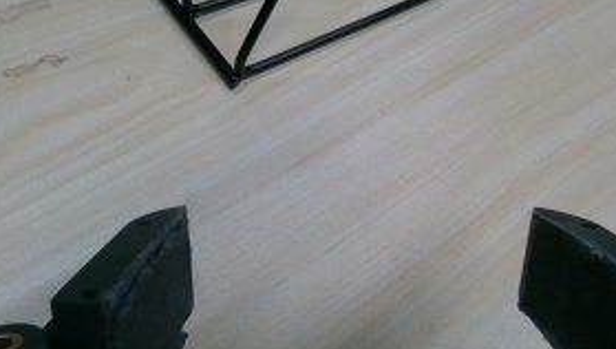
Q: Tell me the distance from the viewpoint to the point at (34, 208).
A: 135 millimeters
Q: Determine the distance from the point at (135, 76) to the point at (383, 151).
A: 87 millimeters
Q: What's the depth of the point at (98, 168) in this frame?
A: 144 millimeters
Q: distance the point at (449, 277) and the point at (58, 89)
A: 136 millimeters
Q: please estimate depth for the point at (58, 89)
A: 155 millimeters
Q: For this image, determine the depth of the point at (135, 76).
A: 163 millimeters
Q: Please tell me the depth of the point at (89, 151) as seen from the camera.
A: 146 millimeters
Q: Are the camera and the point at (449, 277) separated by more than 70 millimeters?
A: Yes
